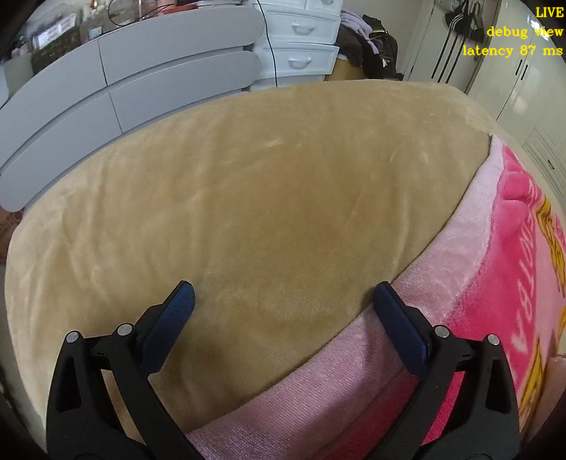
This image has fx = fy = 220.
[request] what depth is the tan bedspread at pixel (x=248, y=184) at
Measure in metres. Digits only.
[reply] 0.133
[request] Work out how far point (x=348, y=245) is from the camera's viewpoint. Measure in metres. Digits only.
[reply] 0.115
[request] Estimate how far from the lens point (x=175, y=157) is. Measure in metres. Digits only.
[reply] 0.146
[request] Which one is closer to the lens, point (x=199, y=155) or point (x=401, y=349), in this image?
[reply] point (x=401, y=349)
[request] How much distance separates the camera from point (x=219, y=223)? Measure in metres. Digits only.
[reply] 0.116
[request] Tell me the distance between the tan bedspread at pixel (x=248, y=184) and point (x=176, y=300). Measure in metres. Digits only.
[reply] 0.081
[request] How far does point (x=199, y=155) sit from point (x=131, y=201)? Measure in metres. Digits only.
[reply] 0.060
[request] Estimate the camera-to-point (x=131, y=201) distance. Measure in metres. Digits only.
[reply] 0.120
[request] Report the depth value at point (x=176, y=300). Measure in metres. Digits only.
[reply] 0.080
